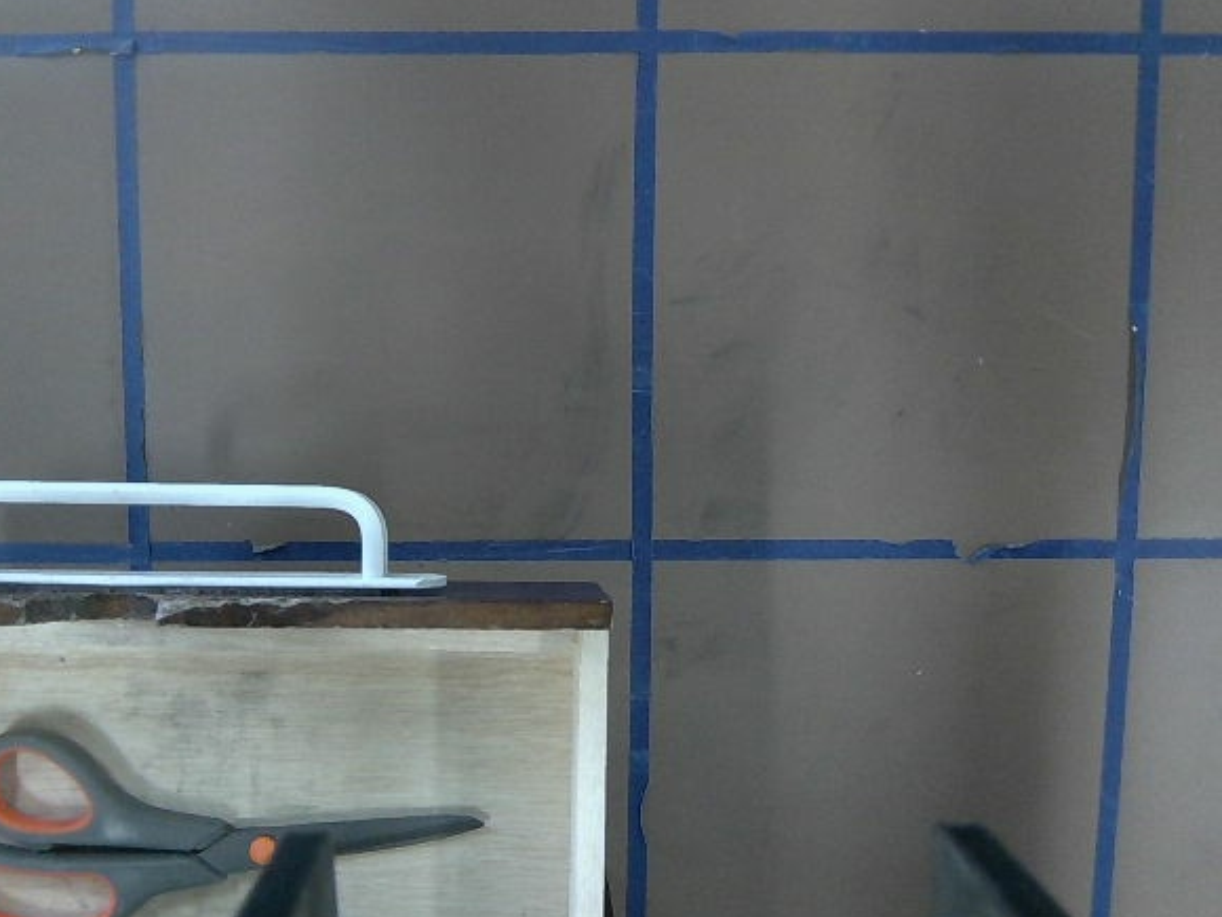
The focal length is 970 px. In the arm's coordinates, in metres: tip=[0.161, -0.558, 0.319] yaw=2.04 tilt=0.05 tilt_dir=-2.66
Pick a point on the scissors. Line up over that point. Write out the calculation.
Scissors: at (95, 852)
Going straight down, the gripper lands at: (592, 651)
Offset right in the picture: about -0.185 m
Offset up in the picture: about -0.081 m
Picture right, in the arm's axes = (cos(yaw), sin(yaw)) = (cos(2.04), sin(2.04)) = (-0.452, 0.892)
Picture up, in the arm's axes = (-sin(yaw), cos(yaw)) = (-0.892, -0.452)
Move = offset right * picture right + offset up * picture up = -0.185 * (-0.452, 0.892) + (-0.081) * (-0.892, -0.452) = (0.156, -0.128) m
Goal = tip + move = (0.161, -0.558) + (0.156, -0.128) = (0.317, -0.686) m
Length of the move = sqrt(0.156^2 + (-0.128)^2) = 0.202 m
Lined up to begin with (within 0.02 m)? 0.202 >= 0.02, so no
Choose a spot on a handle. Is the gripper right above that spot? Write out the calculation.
Handle: at (11, 894)
Going straight down, the gripper lands at: (592, 651)
Offset right in the picture: about -0.217 m
Offset up in the picture: about -0.097 m
Picture right, in the arm's axes = (cos(yaw), sin(yaw)) = (cos(2.04), sin(2.04)) = (-0.452, 0.892)
Picture up, in the arm's axes = (-sin(yaw), cos(yaw)) = (-0.892, -0.452)
Move = offset right * picture right + offset up * picture up = -0.217 * (-0.452, 0.892) + (-0.097) * (-0.892, -0.452) = (0.185, -0.150) m
Goal = tip + move = (0.161, -0.558) + (0.185, -0.150) = (0.346, -0.708) m
Length of the move = sqrt(0.185^2 + (-0.150)^2) = 0.238 m
Lined up (within 0.02 m)? 0.238 >= 0.02, so no
